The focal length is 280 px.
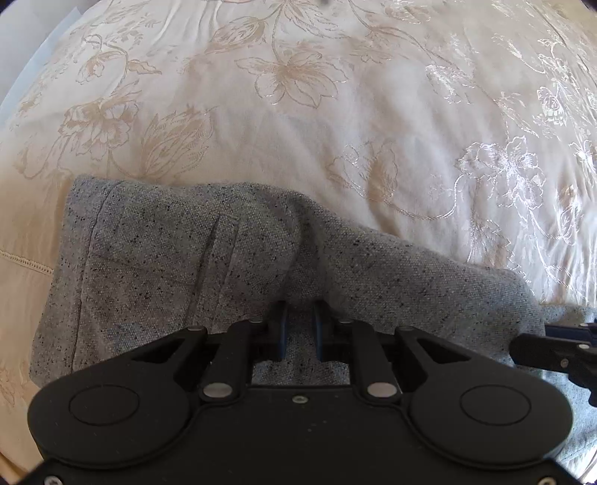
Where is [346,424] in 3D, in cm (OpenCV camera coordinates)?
(0.9, 3.7, 4.7)

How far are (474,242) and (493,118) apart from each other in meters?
0.117

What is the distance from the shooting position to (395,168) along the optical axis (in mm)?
148

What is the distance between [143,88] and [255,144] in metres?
0.114

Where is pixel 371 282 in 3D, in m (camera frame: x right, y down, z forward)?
(0.031, 0.017, 0.119)

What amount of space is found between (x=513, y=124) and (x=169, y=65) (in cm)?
28.7

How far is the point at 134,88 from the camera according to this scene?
16.2 cm

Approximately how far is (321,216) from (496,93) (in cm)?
21.3

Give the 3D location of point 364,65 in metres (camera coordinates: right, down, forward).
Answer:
(0.047, -0.129, 0.169)

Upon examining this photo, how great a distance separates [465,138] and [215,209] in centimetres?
16.9

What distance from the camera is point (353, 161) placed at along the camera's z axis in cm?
14.6

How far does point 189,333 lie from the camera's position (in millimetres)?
86

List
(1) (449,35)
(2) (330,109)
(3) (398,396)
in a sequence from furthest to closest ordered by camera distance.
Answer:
1. (1) (449,35)
2. (2) (330,109)
3. (3) (398,396)

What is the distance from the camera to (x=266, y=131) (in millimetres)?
150

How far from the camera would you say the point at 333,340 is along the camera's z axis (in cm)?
9.3

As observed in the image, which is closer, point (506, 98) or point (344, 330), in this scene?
point (344, 330)

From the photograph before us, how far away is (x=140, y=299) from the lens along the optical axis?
11.8 cm

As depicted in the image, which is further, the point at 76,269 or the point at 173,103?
the point at 173,103

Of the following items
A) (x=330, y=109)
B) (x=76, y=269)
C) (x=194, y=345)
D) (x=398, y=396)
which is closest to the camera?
(x=398, y=396)

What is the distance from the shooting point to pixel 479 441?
35 mm

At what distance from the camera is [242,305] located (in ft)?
0.405

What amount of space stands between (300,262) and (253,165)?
0.196ft

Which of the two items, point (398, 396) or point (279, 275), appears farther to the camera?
point (279, 275)
